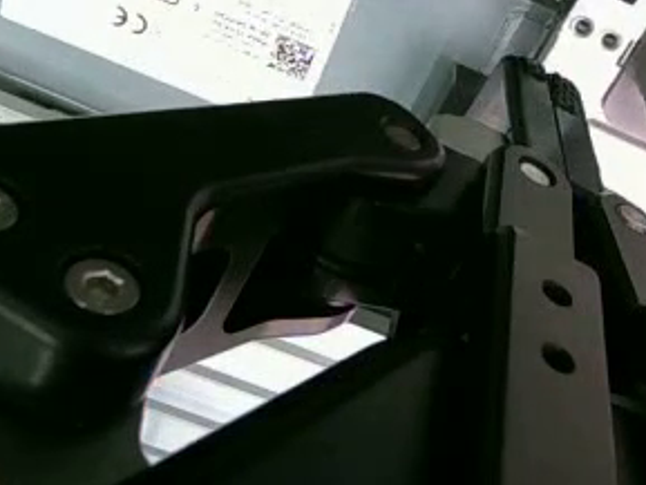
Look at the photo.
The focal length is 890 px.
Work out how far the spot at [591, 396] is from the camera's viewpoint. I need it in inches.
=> 3.1 inches
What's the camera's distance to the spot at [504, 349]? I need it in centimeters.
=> 8.1 centimeters
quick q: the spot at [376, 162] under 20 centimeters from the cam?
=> yes
